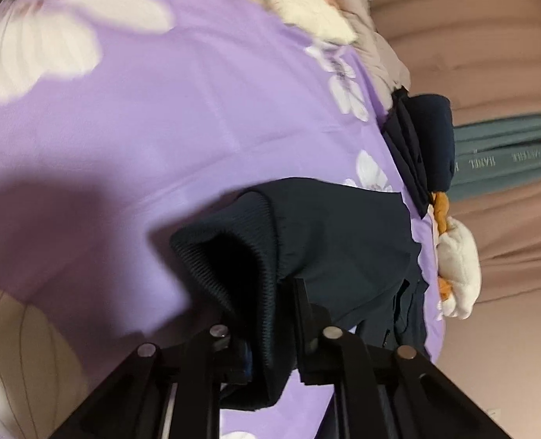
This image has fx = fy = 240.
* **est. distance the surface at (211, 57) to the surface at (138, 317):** 18.6 cm.
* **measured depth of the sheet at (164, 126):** 12.1 cm.
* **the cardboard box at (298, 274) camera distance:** Cardboard box not found.
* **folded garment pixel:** (422, 142)
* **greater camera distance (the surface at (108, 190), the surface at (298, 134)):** The surface at (298, 134).
